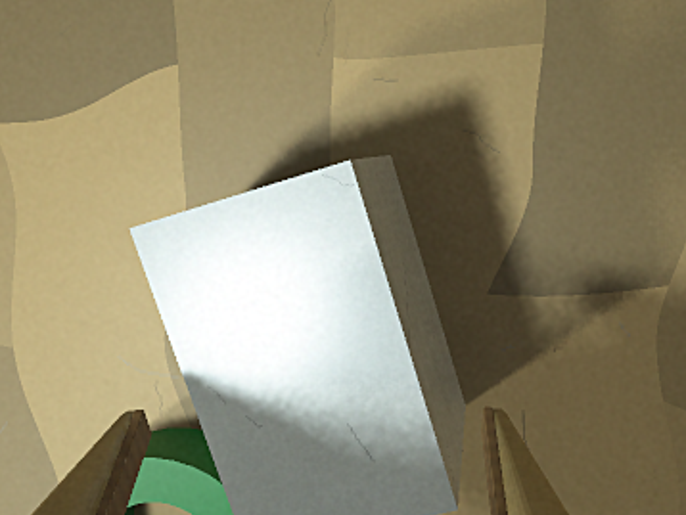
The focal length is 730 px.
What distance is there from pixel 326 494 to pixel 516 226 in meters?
0.077

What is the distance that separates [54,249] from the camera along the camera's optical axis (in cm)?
19.4

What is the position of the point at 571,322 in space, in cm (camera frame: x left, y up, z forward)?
(-5.5, -1.6, 17.1)

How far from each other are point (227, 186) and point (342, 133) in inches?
1.24

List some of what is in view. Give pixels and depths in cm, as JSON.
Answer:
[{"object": "block", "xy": [313, 353], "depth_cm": 12.8}]

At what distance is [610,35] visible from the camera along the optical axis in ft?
0.525

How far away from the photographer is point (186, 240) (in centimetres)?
12.9

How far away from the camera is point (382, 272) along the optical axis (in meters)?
0.123

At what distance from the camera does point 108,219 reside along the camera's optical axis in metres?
0.190

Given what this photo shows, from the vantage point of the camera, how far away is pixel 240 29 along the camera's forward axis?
0.576ft

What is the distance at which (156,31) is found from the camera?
0.180 metres

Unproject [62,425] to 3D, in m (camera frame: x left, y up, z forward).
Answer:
(0.075, -0.046, 0.201)

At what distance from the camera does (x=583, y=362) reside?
172mm
